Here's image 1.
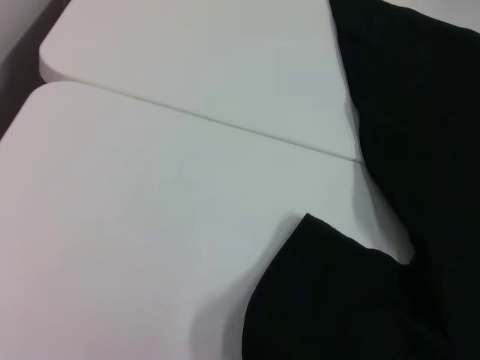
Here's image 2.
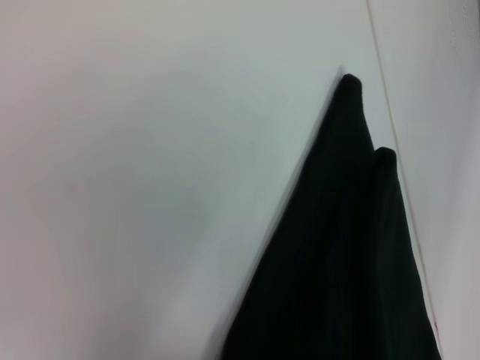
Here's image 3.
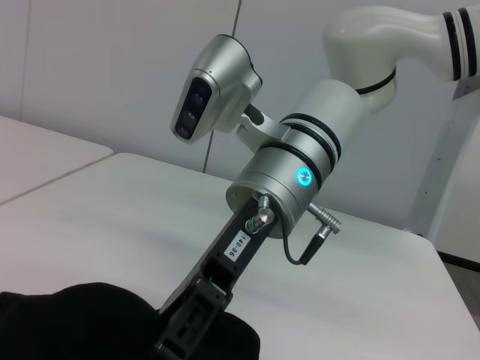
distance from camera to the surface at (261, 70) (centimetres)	80.8
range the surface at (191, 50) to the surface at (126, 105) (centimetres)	16.2
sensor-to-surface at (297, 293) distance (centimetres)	51.7
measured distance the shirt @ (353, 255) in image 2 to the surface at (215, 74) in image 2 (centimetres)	12.0
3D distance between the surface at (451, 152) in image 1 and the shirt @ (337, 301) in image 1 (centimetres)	21.6
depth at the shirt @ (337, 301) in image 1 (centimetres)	27.1
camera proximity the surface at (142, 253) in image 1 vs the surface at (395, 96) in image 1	surface at (142, 253) in image 1
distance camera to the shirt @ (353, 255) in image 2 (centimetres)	23.3
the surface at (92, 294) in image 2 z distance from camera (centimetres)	12.7
